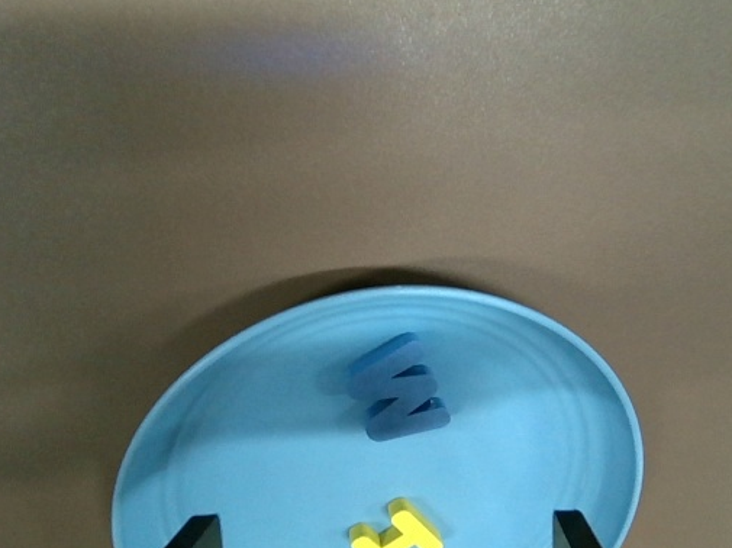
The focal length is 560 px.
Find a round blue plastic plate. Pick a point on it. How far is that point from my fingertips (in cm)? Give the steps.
Where the fingertips would meet: pixel (389, 519), depth: about 16.4 cm
Round blue plastic plate: pixel (257, 442), depth: about 20.6 cm
Ahead = object depth - fingertip depth = 20.6 - 16.4 = 4.2 cm
Right of the fingertips: about -5.2 cm
Down from the fingertips: about -1.3 cm
Total distance = sqrt(ahead^2 + right^2 + down^2) = sqrt(4.2^2 + (-5.2)^2 + (-1.3)^2) = 6.8 cm
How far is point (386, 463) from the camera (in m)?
0.222
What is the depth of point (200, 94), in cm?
16.1
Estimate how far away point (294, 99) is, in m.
0.166
